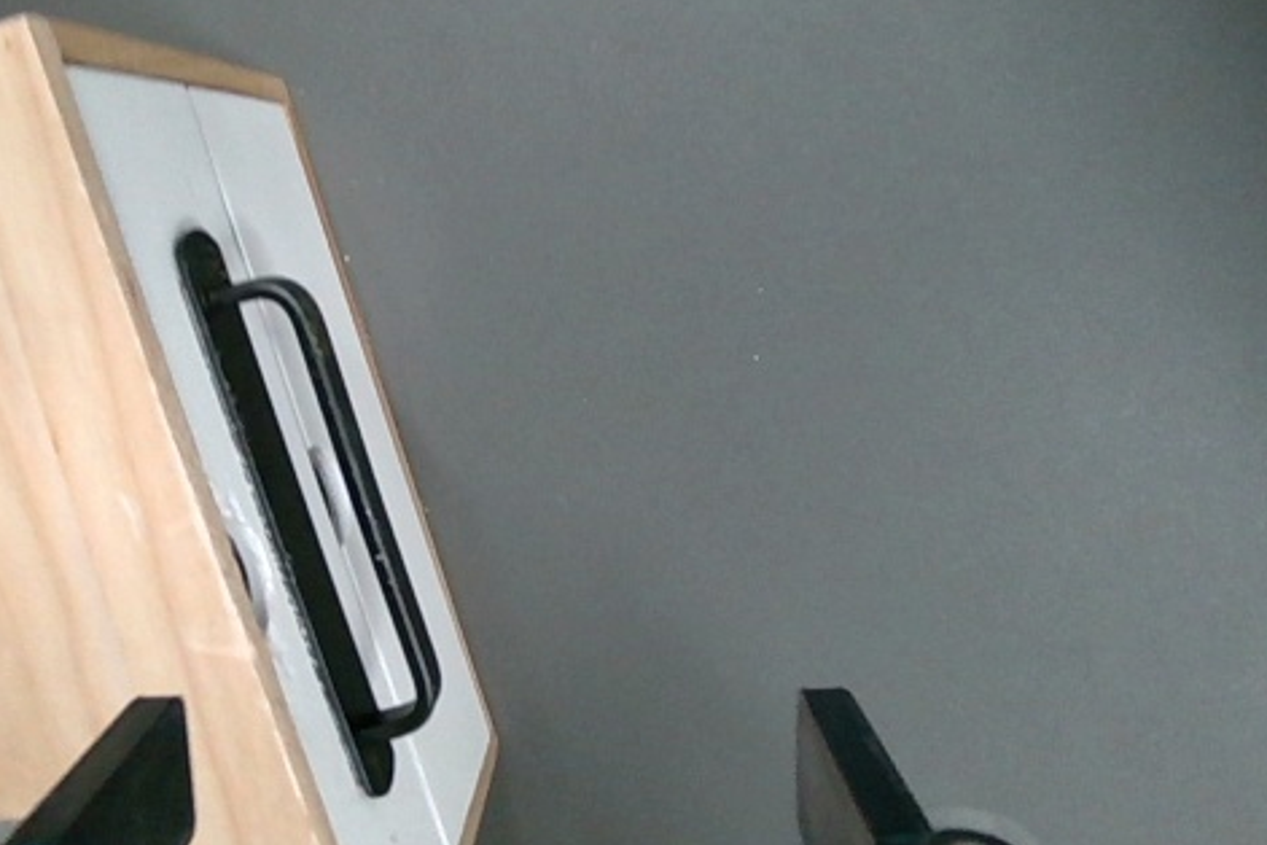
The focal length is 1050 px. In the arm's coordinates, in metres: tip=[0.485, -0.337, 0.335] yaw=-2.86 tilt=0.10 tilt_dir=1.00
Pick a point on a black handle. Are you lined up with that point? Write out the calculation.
Black handle: pixel (216, 300)
Going straight down, the gripper lands at: (597, 385)
Error right in the picture: about -0.115 m
Error up in the picture: about 0.057 m
Picture right, in the arm's axes = (cos(yaw), sin(yaw)) = (cos(-2.86), sin(-2.86)) = (-0.961, -0.278)
Picture up, in the arm's axes = (-sin(yaw), cos(yaw)) = (0.278, -0.961)
Move = error right * picture right + error up * picture up = -0.115 * (-0.961, -0.278) + 0.057 * (0.278, -0.961) = (0.126, -0.023) m
New position = tip + move = (0.485, -0.337) + (0.126, -0.023) = (0.611, -0.360) m
Distance to move = sqrt(0.126^2 + (-0.023)^2) = 0.128 m
Lined up (within 0.02 m)? 0.128 >= 0.02, so no
